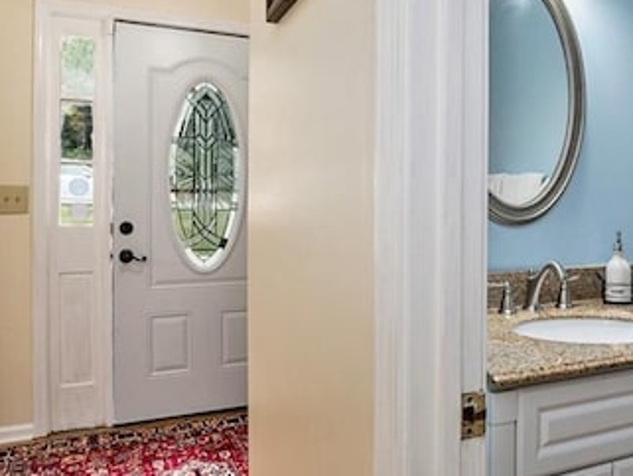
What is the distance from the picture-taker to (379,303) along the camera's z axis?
0.89m

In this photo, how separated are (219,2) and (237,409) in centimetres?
222

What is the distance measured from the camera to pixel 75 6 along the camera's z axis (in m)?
3.23

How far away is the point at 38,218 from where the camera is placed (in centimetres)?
324

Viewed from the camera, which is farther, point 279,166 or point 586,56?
point 586,56

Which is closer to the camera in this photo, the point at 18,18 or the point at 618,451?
the point at 618,451

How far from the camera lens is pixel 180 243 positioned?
11.4 ft

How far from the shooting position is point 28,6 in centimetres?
317

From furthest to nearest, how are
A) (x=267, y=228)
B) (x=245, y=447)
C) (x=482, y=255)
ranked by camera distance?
(x=245, y=447) > (x=267, y=228) > (x=482, y=255)

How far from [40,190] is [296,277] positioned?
2.33 meters

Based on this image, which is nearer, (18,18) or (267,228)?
(267,228)

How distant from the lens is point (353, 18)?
95 cm

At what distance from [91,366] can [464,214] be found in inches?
115

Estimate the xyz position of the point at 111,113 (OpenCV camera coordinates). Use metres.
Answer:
(-1.01, -0.64, 3.31)

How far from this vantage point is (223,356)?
11.8 feet

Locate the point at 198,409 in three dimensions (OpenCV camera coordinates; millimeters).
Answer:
(-607, 905, 3574)

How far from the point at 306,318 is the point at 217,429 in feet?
7.42

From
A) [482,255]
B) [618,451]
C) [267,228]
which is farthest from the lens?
[267,228]

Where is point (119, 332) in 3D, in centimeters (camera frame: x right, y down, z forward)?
(-97, 47, 342)

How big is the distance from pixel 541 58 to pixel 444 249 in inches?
49.2

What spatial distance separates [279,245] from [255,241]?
0.86 feet

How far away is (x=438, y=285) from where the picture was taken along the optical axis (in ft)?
2.78

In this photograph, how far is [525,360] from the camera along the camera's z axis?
119cm
